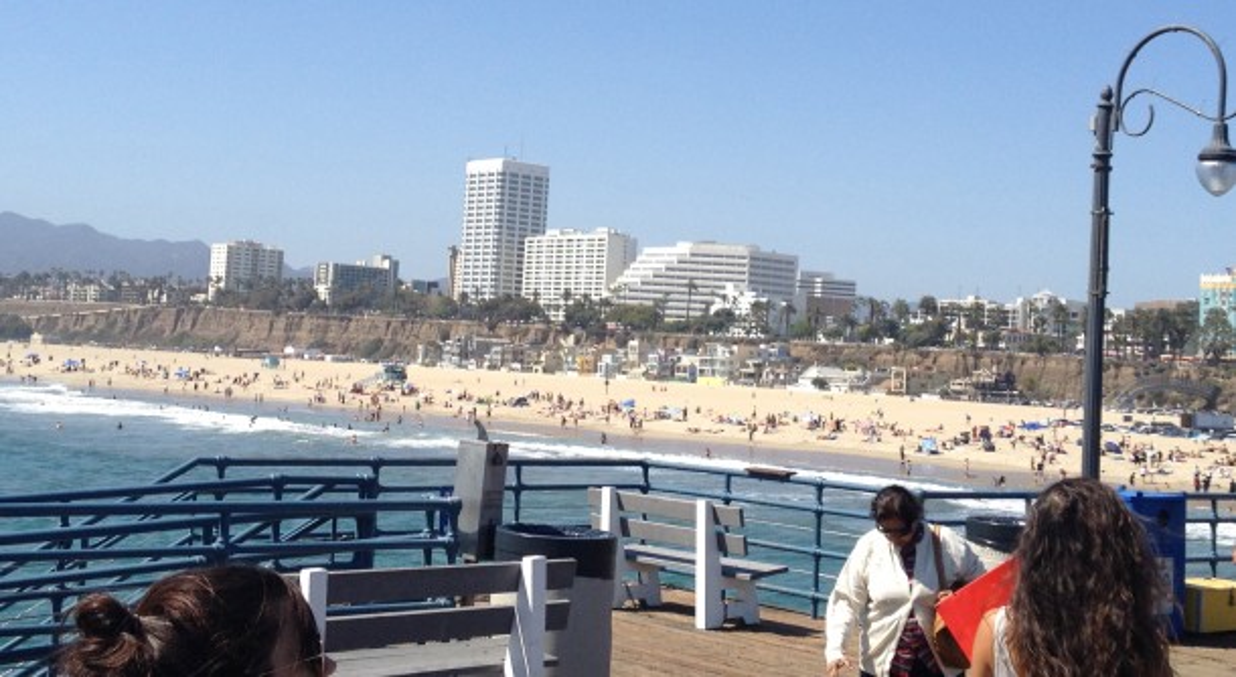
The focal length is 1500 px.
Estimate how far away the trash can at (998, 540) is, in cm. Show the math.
Edge pixels: (964, 527), (1025, 527)
True size ≈ 30.0 cm
Size in pixels = 1025 − 964 = 61 px
Distance = focal length × true size ÷ size in pixels = 1500 × 30.0 ÷ 61 = 737.7 cm
